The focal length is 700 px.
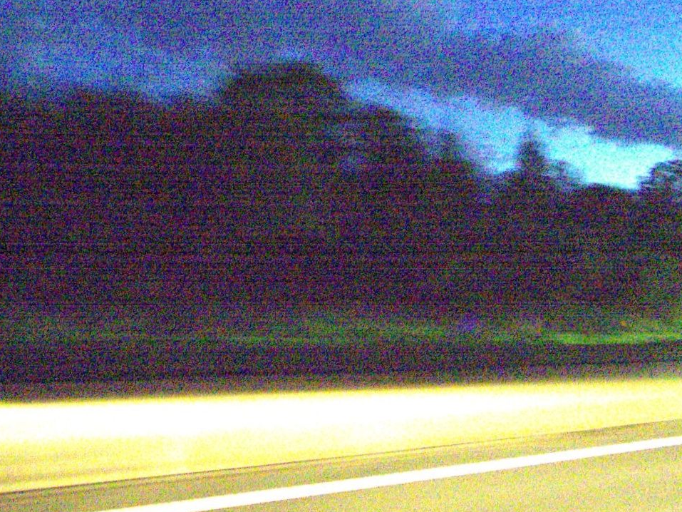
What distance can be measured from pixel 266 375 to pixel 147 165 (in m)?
25.6

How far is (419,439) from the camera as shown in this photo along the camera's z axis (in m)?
8.07

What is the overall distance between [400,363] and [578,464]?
7.52 ft

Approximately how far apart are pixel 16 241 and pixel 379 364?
72.5 feet

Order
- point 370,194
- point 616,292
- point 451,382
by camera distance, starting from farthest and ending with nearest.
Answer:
point 616,292, point 370,194, point 451,382

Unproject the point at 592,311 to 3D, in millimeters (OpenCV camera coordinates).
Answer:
(16898, 3737, 49865)

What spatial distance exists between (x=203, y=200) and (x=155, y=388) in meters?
26.8

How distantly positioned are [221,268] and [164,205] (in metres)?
5.08

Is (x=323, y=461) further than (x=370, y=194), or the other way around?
(x=370, y=194)

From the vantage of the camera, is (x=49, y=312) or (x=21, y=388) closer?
(x=21, y=388)

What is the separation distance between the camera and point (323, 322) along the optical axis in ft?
113

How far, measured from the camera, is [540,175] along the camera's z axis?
58710 mm

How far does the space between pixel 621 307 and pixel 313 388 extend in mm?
49774

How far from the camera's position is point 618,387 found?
35.3 feet

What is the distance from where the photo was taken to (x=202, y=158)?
31510mm

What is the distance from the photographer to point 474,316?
138ft

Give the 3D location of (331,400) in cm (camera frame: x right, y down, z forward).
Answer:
(-11, 152, 762)

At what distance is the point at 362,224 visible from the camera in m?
38.5

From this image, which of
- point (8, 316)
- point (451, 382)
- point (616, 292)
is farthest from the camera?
point (616, 292)

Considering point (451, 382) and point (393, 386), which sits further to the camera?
point (451, 382)

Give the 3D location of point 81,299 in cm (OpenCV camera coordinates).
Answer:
(-1089, 172, 2838)

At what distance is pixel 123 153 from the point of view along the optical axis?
3000 centimetres

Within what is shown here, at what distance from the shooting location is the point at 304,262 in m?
35.5
